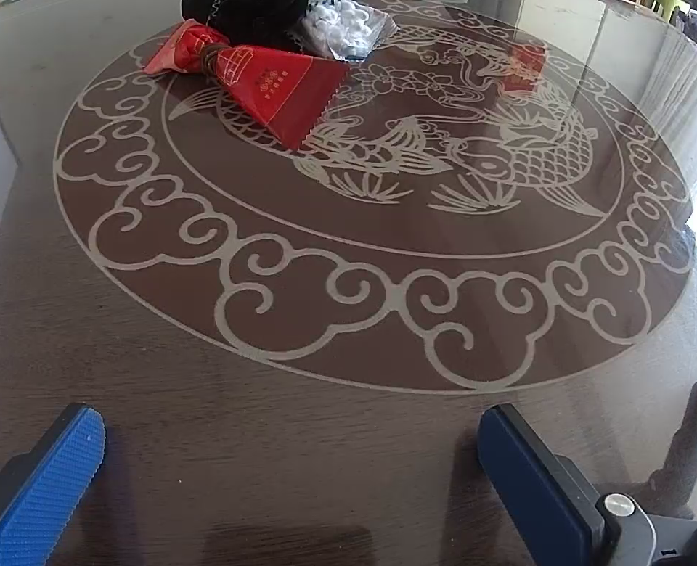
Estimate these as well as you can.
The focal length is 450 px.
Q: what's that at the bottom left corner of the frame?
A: It's one of the gripper's fingers, with a blue ribbed pad.
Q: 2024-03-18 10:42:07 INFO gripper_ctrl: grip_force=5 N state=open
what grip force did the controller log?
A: The logged grip force is 5 N.
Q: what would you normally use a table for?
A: It's used for putting things on, such as food at meals or items you're working with.
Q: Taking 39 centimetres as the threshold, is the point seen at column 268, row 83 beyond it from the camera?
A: No.
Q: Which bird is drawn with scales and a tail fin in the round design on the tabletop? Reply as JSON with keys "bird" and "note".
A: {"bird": null, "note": "The scaly figures with tail fins are fish, not birds."}
